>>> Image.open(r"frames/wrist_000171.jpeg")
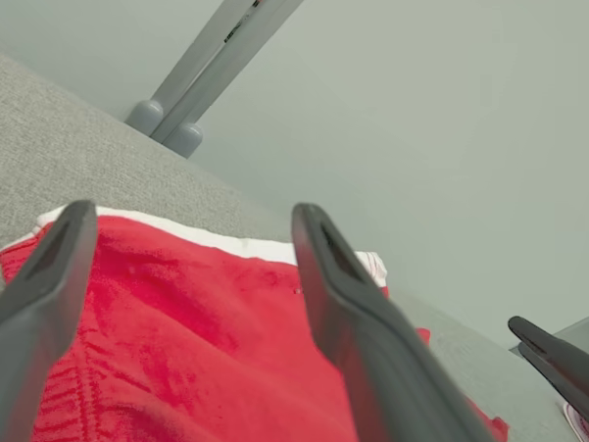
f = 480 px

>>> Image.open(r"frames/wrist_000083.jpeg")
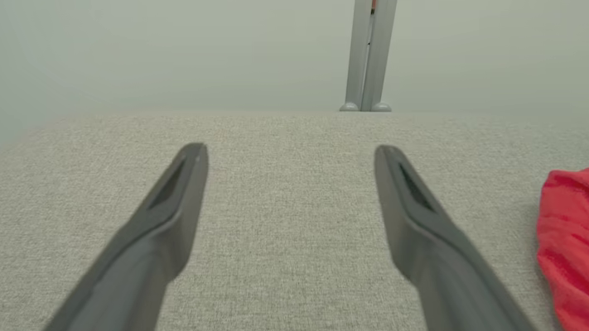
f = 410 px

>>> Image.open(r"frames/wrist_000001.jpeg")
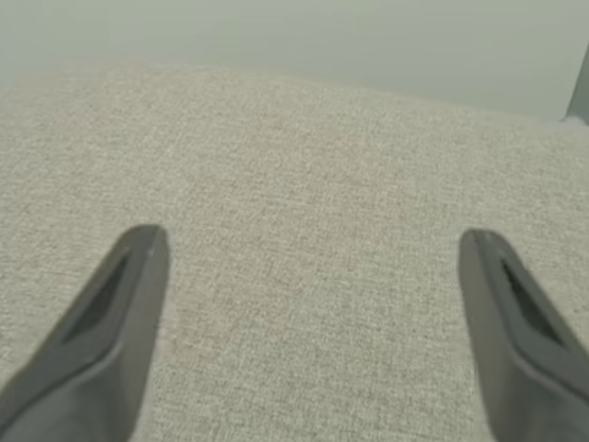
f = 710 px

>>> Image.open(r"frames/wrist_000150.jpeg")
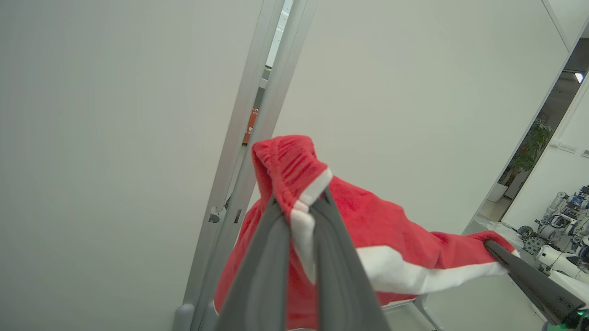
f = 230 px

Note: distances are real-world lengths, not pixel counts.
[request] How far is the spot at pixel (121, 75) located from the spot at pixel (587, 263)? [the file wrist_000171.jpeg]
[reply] 35.7 in
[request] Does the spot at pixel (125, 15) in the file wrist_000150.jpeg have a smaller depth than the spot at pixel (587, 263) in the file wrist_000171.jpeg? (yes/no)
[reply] yes
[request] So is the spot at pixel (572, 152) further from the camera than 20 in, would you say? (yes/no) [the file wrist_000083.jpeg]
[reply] no
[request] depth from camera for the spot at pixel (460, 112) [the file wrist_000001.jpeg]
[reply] 17.9 in
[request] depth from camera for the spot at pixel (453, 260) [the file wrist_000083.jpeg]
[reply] 3.0 in
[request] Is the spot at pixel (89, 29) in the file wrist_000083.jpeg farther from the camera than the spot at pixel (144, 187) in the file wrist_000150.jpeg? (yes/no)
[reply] yes
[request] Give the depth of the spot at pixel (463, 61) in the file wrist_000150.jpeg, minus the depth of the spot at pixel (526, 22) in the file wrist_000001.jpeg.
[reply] -7.2 in
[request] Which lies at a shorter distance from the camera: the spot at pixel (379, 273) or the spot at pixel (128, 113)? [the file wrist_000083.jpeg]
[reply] the spot at pixel (379, 273)
